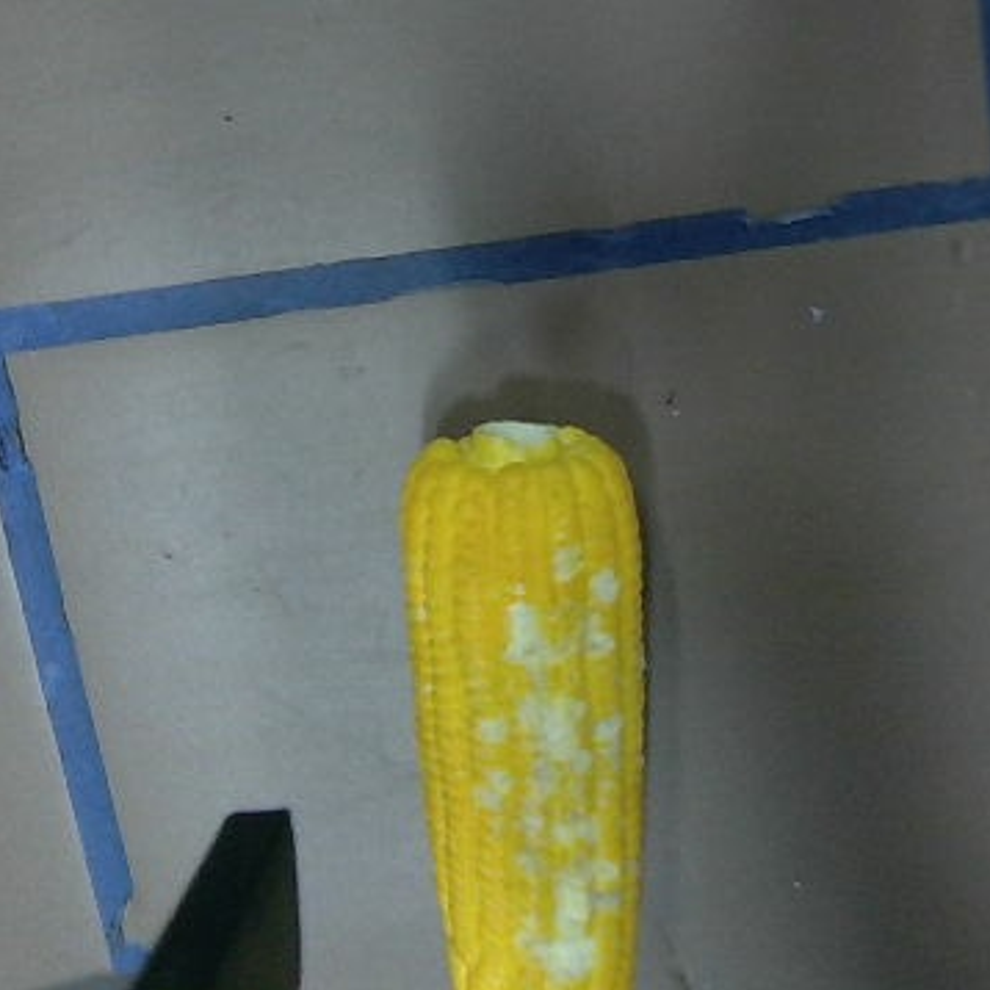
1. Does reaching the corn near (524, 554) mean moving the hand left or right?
Looks like left.
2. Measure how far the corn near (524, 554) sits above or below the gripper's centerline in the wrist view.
0.011 metres up in the wrist view.
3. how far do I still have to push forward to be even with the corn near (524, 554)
Looks like 0.099 metres.
